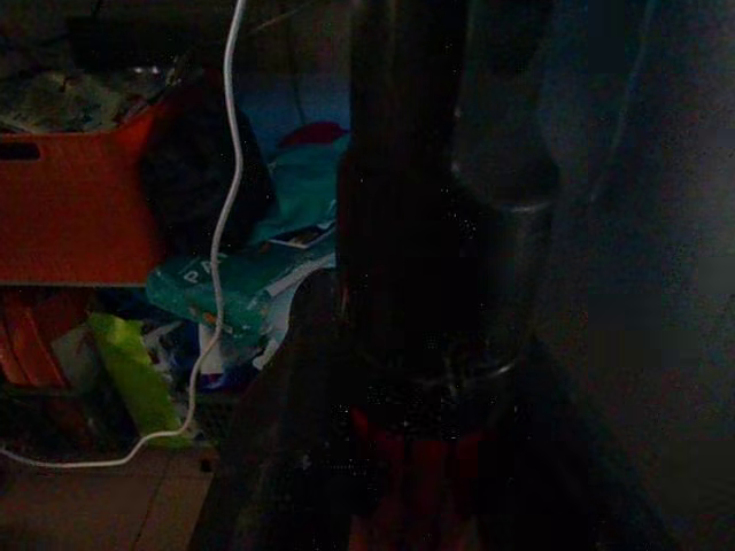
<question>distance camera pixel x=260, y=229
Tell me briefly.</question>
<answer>Roughly 24.5 inches.</answer>
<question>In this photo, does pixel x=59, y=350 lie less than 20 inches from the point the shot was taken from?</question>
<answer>No.</answer>
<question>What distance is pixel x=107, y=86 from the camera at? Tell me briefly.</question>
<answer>Its depth is about 24.8 inches.</answer>
